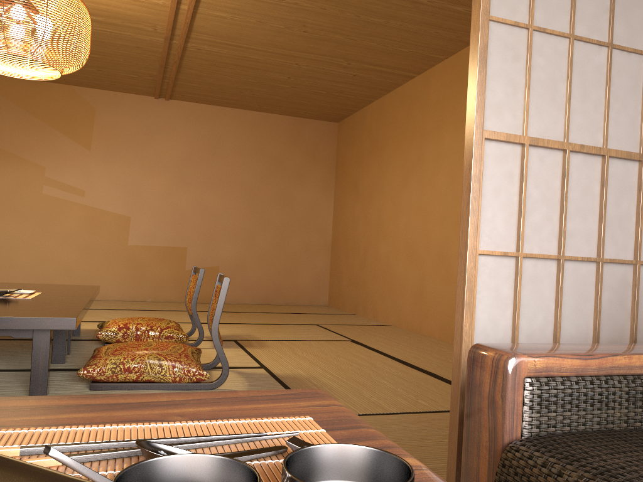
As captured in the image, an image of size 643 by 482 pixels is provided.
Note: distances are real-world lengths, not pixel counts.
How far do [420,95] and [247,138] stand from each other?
8.55 ft

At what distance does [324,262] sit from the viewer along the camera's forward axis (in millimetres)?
7542

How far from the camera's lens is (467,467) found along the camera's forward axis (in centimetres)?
100

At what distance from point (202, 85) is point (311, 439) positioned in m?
6.19

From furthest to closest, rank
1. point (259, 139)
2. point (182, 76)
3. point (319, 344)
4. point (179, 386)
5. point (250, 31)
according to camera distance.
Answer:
point (259, 139) > point (182, 76) > point (250, 31) > point (319, 344) > point (179, 386)

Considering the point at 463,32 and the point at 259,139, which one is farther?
the point at 259,139

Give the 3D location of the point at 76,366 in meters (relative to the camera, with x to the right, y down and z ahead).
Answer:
(-1.32, 0.62, 3.00)

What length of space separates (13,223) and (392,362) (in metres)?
4.88

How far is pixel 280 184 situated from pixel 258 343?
3573 millimetres

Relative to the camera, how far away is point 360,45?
4.78 metres

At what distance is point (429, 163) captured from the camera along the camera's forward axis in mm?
5180

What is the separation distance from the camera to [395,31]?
14.6 feet

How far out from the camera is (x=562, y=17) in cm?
317

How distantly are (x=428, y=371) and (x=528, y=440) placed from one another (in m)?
2.60

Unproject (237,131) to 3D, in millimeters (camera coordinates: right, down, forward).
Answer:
(-1074, -1547, 7135)

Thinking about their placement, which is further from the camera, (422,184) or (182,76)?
(182,76)

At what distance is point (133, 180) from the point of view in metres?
6.73

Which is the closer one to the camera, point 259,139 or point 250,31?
point 250,31

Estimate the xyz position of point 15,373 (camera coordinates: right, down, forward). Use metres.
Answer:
(-1.53, 0.61, 2.78)

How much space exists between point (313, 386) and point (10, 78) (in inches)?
219

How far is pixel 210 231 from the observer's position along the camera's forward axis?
7.04 m

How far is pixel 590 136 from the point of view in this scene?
3.05 meters

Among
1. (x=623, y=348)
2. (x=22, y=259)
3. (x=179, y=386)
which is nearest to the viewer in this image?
(x=623, y=348)
